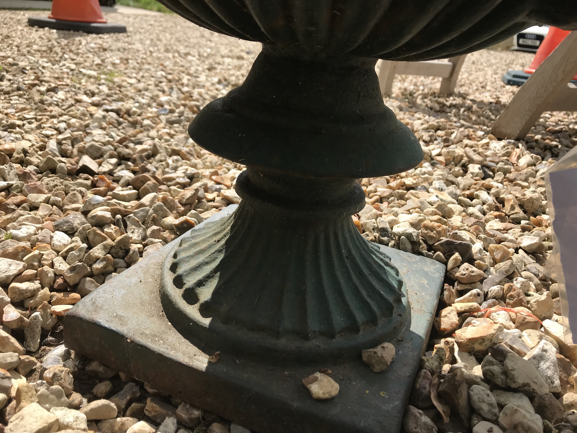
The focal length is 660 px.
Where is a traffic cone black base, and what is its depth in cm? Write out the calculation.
Location: (75, 26)
Edge pixels: (28, 21), (125, 29)
Apparent size = sqrt((125 - 28)^2 + (29 - 21)^2) = 97 px
Physical size ≈ 42.0 cm
Depth = focal length * physical size / apparent size = 660 * 42.0 / 97 = 285.8 cm
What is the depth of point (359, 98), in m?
1.32
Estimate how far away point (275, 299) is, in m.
1.35
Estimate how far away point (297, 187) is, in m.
1.35
